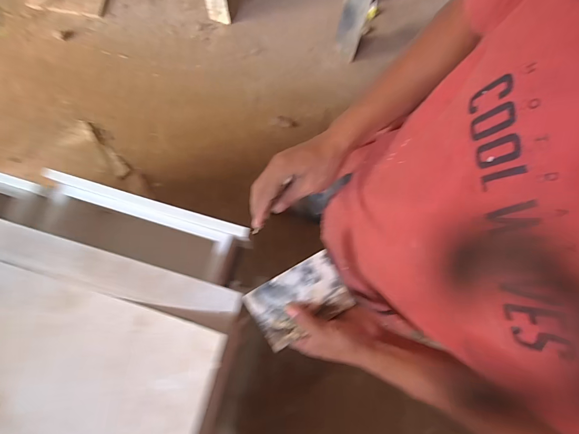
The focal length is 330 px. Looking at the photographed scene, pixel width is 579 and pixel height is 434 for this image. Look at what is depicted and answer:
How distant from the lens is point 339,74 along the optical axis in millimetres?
1661

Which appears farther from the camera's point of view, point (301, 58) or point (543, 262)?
point (301, 58)

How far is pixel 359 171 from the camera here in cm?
46.1

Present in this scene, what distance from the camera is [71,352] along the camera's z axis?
500mm

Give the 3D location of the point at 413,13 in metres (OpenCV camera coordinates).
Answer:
(0.617, -1.013, 1.637)

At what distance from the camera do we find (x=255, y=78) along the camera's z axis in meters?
1.612

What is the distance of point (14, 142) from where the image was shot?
1.558 metres

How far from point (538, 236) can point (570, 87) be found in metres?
0.093

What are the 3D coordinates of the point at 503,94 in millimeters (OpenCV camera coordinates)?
(149, -85, 230)

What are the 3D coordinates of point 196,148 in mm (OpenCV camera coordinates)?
(-421, -312, 1497)

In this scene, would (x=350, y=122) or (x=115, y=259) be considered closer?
(x=350, y=122)

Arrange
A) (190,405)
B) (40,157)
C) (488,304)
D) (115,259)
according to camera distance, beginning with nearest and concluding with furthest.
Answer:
(488,304) < (190,405) < (115,259) < (40,157)

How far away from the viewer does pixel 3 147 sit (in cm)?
156.0

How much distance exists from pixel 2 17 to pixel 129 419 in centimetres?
216.0

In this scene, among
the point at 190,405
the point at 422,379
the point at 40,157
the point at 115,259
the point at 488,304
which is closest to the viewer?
the point at 488,304

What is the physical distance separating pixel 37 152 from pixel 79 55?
20.25 inches

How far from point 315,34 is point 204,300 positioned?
61.73 inches

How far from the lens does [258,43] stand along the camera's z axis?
1.669m

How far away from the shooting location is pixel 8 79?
1.592 m

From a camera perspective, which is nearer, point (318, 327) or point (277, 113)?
point (318, 327)

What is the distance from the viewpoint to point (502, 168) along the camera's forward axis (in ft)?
0.773

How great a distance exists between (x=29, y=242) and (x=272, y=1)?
5.259 ft

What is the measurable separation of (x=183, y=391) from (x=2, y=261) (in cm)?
35.7
